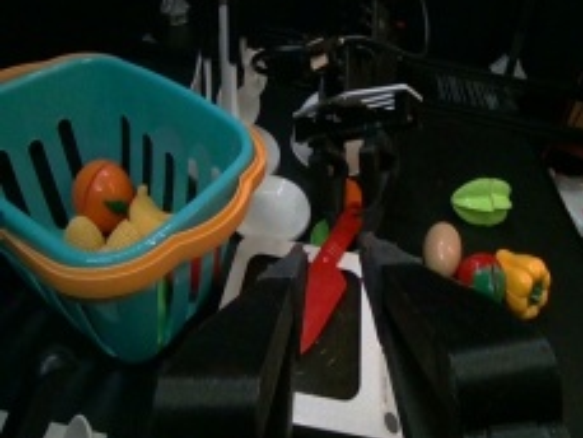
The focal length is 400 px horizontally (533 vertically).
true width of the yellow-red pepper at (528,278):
5.0 cm
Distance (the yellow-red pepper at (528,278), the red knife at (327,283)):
22.9 cm
